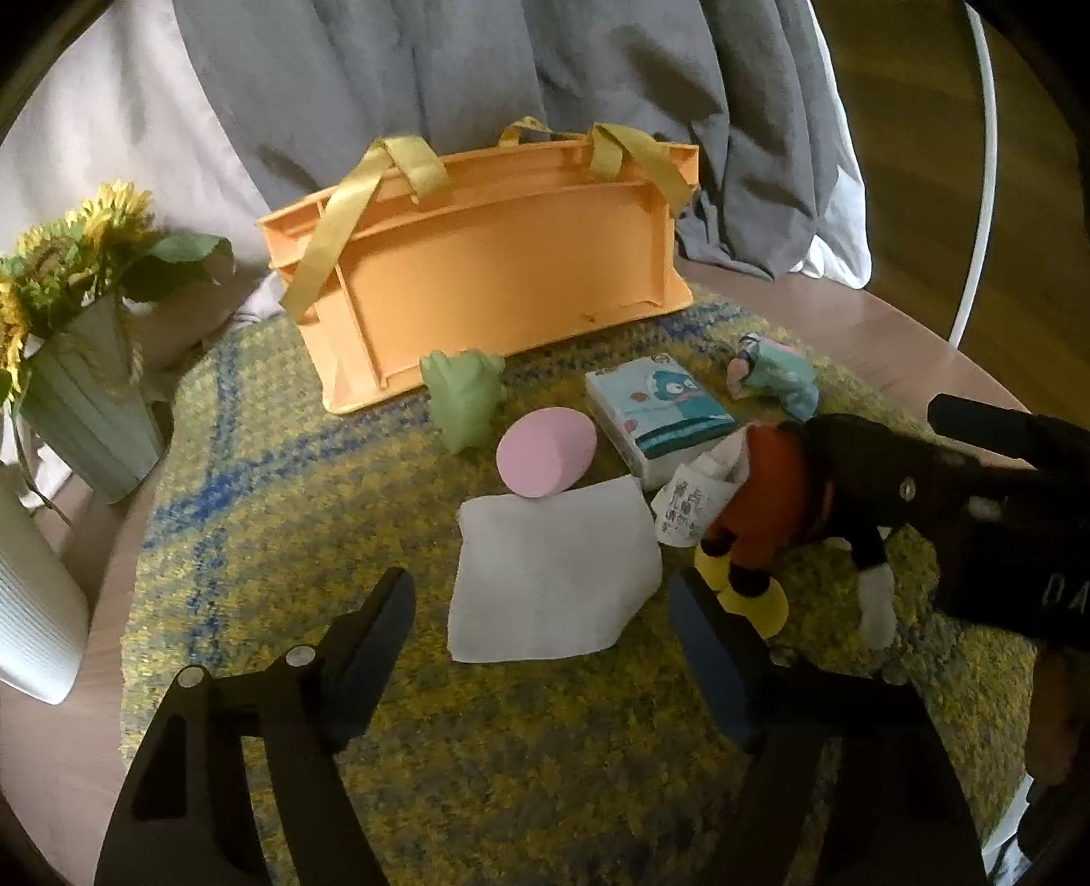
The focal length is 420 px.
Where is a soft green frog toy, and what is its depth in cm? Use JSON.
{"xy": [463, 382], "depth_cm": 19.1}
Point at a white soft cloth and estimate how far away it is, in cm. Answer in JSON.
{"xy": [554, 573], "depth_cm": 15.3}
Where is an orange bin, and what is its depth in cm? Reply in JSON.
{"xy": [528, 250], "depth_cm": 23.6}
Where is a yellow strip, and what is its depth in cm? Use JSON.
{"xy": [407, 152], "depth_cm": 16.1}
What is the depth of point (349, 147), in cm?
28.8
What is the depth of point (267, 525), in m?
0.192
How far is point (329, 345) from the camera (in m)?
0.238
